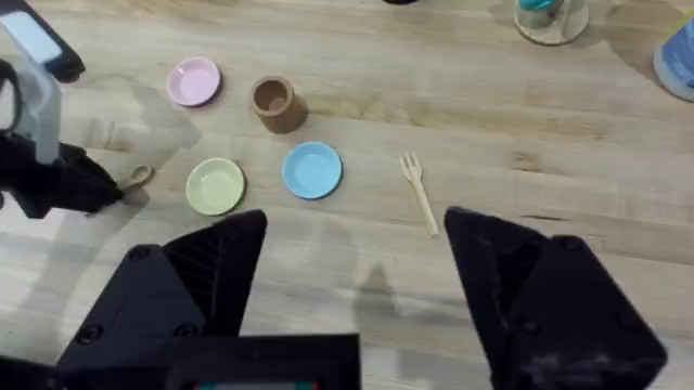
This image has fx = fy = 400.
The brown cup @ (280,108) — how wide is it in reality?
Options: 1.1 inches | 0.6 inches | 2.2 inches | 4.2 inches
2.2 inches
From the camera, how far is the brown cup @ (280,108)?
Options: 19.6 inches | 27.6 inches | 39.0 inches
19.6 inches
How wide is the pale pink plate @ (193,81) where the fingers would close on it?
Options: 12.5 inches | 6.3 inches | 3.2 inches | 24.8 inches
3.2 inches
